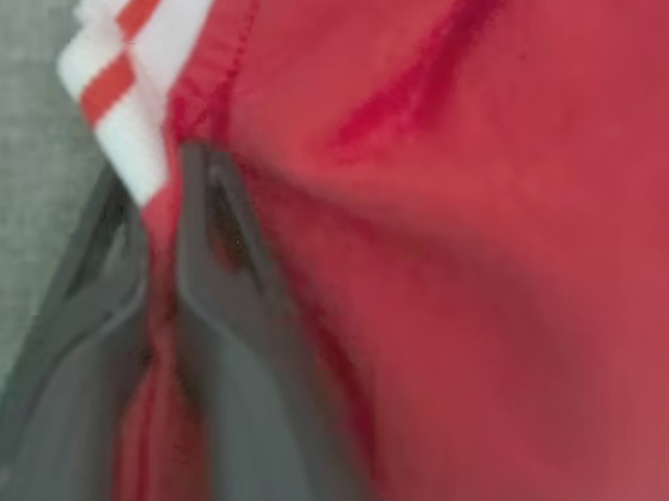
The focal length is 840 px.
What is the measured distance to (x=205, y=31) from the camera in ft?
0.351

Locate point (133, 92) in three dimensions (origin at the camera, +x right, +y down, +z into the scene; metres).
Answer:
(-0.025, -0.020, 0.103)

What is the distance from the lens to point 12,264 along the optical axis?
103 mm

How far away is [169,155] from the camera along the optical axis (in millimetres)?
99

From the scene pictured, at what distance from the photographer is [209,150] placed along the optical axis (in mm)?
101

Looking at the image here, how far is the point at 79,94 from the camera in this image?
0.335 feet

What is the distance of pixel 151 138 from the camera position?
9.9 centimetres

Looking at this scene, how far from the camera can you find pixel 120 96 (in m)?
0.102

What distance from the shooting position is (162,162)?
9.7 cm
